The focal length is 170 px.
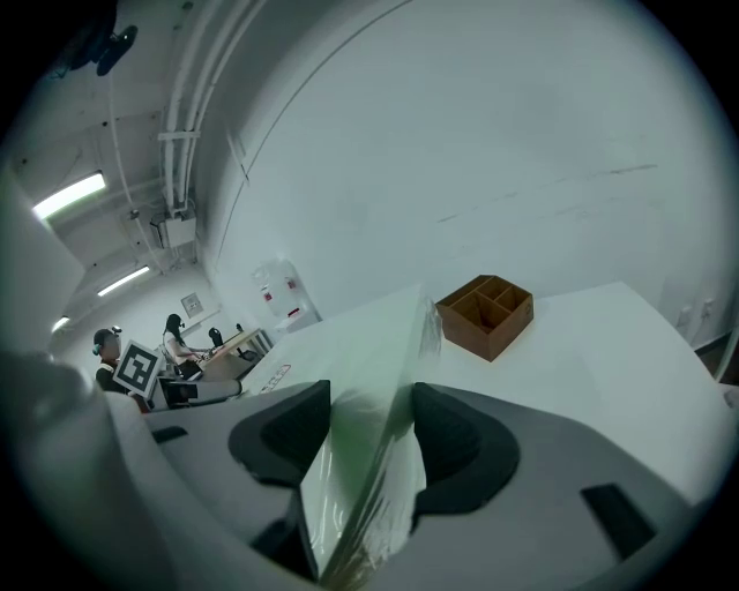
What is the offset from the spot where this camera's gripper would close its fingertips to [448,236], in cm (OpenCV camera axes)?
(33.2, -29.7, 56.2)

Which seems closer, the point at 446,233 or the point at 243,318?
the point at 446,233

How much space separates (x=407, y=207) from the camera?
703mm

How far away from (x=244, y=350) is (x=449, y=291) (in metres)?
4.757

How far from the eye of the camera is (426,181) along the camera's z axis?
2.018ft

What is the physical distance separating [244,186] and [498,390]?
6.729 feet

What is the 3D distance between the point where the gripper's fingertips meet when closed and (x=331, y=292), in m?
1.122

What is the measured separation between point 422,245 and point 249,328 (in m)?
3.411

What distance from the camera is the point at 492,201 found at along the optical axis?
523 millimetres

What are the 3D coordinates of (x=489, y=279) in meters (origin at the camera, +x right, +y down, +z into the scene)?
(0.326, -0.041, 0.425)

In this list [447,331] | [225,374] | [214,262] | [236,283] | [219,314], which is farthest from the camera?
[219,314]

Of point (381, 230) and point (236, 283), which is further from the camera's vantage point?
point (236, 283)

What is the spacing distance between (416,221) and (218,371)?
73.48 inches

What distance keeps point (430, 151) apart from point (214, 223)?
293.2 cm

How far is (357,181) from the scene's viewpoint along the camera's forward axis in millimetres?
758

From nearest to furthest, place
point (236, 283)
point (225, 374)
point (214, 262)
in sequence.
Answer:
point (225, 374) → point (236, 283) → point (214, 262)

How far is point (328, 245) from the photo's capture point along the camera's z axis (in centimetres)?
102.5

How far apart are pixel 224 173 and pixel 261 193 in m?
0.893

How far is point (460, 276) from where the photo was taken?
2.339 ft

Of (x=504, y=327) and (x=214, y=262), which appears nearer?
(x=504, y=327)

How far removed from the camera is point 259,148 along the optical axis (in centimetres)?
95.7

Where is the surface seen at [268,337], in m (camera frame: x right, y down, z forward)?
(-1.606, 0.678, 2.490)

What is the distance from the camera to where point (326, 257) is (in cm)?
107.8

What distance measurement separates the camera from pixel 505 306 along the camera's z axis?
37.9cm

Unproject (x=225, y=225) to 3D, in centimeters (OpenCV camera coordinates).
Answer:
(-181.0, -86.8, 173.5)

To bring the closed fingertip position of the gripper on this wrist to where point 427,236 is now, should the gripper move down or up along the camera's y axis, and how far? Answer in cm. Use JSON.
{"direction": "up", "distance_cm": 30.7}

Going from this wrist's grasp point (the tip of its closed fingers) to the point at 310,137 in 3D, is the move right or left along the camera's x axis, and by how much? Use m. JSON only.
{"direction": "left", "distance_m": 0.330}
